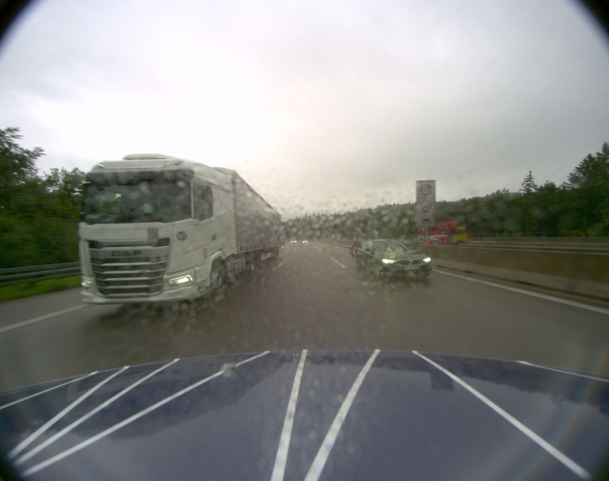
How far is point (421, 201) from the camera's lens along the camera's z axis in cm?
1323

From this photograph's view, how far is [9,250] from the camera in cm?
878

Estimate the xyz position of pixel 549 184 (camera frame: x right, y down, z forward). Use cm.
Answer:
(6634, -1578, 5813)

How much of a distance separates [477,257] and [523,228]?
2330 inches

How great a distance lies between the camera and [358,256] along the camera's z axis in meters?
10.6

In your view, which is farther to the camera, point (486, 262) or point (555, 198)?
point (555, 198)

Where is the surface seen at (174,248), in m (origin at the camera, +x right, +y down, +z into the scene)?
(-2.75, 0.11, 4.48)

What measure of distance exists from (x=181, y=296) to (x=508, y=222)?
7556 cm

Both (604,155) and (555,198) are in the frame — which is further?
(604,155)

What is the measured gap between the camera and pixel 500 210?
168 ft

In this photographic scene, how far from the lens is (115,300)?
4522 mm

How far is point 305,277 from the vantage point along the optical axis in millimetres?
9172

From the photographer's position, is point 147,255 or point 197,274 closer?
point 147,255

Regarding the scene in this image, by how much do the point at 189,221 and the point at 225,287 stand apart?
8.51 feet

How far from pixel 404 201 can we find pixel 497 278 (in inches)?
295

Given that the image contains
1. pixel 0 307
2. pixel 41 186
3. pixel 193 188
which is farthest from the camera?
pixel 41 186

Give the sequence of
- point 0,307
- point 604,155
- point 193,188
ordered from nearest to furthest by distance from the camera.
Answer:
point 193,188 < point 0,307 < point 604,155

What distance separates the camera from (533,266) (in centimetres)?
625

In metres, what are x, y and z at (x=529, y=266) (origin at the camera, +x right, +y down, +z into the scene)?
(6.69, 0.72, 6.39)

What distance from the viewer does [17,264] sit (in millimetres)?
9261

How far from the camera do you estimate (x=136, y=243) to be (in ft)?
14.6

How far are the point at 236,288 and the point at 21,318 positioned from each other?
5043 mm

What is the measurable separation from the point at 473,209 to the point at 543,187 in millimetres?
20861
